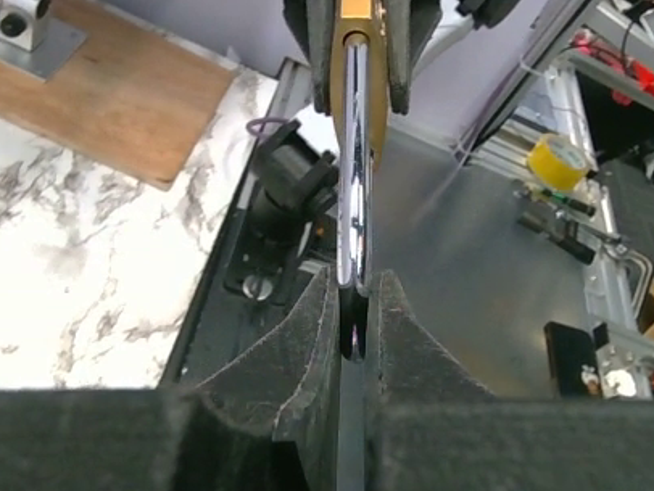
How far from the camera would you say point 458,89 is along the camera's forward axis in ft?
2.915

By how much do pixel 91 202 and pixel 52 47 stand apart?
209 mm

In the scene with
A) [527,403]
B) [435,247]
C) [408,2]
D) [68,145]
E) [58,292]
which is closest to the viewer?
[527,403]

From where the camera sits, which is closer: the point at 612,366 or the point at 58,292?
the point at 58,292

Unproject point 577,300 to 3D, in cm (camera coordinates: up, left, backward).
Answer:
(-7.8, -35.4, -86.8)

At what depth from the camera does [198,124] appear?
769 mm

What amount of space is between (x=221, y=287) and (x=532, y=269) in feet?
1.459

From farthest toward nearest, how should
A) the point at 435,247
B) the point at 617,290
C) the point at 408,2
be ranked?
the point at 617,290 > the point at 435,247 > the point at 408,2

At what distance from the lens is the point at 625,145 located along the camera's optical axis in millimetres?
1518

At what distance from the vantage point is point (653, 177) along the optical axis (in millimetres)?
2812

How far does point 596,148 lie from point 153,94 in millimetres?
1192

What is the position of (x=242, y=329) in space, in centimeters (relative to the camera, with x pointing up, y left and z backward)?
(-8.3, 8.3, -64.9)

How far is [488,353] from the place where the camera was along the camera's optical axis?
75.1cm

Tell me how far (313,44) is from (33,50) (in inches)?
25.07

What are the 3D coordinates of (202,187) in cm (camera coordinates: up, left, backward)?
(6.7, 14.0, -72.9)

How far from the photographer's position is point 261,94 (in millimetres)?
857

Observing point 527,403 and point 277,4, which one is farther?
point 277,4

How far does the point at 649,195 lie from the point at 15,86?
269.4cm

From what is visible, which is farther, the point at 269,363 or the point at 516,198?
the point at 516,198

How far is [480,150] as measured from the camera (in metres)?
0.980

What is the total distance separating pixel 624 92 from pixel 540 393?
87.5cm

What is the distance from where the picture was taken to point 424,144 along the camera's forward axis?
3.069ft

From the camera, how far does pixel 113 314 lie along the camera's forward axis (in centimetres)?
60.7
